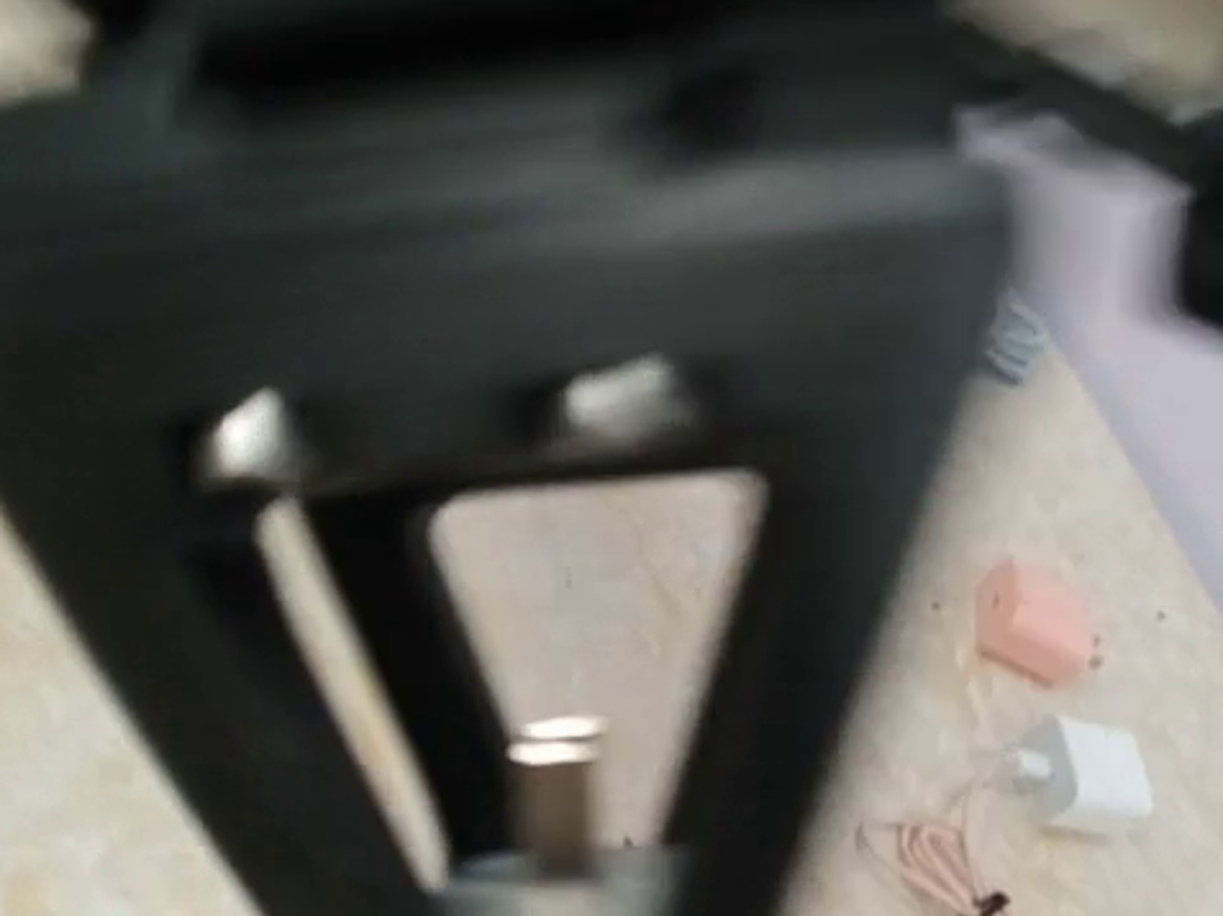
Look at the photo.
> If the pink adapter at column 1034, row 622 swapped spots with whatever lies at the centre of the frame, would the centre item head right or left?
right
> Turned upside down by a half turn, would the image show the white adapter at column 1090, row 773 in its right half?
no
